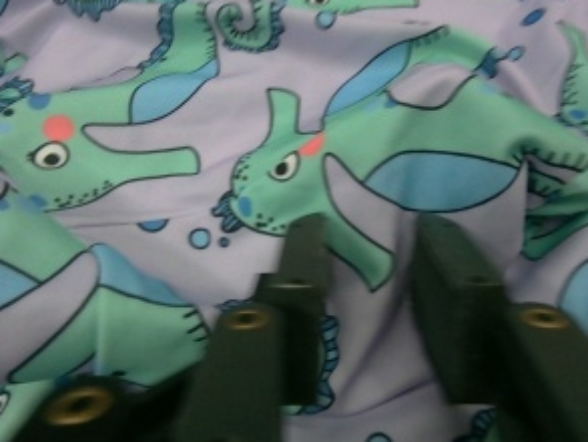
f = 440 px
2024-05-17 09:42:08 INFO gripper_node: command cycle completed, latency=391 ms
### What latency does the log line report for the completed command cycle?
391 ms

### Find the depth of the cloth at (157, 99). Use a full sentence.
The estimated depth of the cloth at (157, 99) from the camera is 0.165m.

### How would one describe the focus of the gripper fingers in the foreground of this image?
Blurry and out of focus

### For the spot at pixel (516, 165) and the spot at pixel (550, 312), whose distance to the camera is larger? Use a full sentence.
Out of the spot at pixel (516, 165) and the spot at pixel (550, 312), the one further from the camera is the spot at pixel (516, 165).

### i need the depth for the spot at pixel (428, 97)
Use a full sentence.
The estimated depth of the spot at pixel (428, 97) from the camera is 0.099m.

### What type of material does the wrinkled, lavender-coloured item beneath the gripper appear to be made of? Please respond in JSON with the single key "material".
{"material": "fabric"}

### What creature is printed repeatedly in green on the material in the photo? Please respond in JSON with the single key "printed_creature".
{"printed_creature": "seahorse"}

